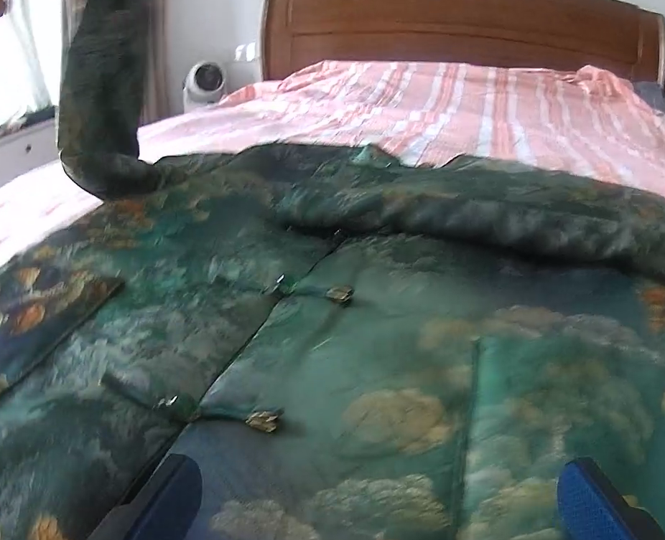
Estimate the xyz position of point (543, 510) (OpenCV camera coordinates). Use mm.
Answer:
(64, 73, 109)

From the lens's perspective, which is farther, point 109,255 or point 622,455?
point 109,255

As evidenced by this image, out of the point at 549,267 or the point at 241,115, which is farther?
the point at 241,115

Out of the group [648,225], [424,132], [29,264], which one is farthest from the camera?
[424,132]

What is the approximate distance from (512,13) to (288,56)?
3.362ft

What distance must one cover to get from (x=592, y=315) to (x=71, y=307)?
0.299 metres

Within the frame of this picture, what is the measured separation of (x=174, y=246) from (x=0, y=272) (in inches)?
6.27

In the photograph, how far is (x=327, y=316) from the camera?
0.215 metres

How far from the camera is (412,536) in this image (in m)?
0.111

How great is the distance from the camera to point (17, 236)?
43.5 centimetres

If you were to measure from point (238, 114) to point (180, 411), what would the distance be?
101.7 centimetres

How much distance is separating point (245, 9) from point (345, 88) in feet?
3.721

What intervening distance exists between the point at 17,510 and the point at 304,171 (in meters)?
0.406

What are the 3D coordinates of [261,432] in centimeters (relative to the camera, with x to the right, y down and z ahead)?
(-2.7, 5.8, 15.0)

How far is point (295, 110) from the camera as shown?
1.115 m

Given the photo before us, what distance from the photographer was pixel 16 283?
0.267 metres

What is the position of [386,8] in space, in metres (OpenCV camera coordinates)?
(0.206, -1.178, 1.709)

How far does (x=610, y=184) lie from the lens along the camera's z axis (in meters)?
0.324

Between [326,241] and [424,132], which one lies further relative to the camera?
[424,132]

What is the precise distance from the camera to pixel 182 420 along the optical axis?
15.7cm

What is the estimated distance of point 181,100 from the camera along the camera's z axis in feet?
7.828

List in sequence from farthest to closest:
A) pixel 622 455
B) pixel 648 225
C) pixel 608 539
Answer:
pixel 648 225
pixel 622 455
pixel 608 539

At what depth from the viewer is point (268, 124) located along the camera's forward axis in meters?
0.938
